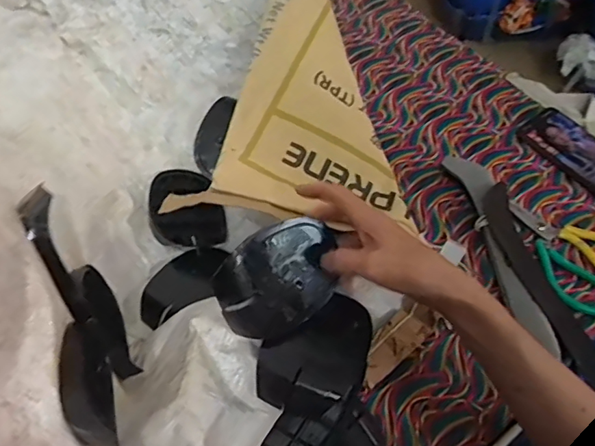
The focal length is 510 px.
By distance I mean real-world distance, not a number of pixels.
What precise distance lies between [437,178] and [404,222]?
0.102 meters

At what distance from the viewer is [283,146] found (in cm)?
63.6

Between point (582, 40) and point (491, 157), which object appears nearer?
point (491, 157)

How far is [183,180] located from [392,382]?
0.342 metres

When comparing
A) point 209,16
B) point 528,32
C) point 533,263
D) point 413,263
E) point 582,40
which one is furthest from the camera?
point 528,32

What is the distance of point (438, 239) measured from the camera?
641mm

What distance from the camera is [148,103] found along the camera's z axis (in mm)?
658

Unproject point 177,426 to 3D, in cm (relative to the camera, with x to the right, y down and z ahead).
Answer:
(-9.3, 15.7, 39.2)

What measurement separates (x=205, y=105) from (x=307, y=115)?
140 mm

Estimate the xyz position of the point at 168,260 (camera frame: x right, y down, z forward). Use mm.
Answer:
(-152, 45, 600)

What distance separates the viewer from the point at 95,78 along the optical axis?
2.100 ft

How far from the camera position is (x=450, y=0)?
79.38 inches

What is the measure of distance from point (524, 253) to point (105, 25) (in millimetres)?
600

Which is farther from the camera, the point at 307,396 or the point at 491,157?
the point at 491,157

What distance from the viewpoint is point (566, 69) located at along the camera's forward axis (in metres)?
1.865

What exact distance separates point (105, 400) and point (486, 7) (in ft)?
6.521

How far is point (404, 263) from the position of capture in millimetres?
417

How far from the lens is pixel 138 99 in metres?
0.655

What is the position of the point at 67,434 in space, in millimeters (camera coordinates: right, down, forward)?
(-151, 139, 332)

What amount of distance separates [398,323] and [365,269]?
0.523 ft

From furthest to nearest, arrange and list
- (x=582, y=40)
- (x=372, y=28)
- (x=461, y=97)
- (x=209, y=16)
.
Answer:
(x=582, y=40) > (x=372, y=28) > (x=461, y=97) > (x=209, y=16)

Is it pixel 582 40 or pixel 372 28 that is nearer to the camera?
pixel 372 28

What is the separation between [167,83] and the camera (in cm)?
68.0
